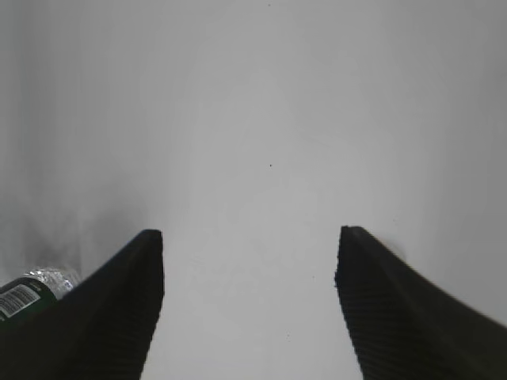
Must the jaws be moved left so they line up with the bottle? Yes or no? Yes
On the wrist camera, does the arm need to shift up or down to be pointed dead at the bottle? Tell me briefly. Needs to go down.
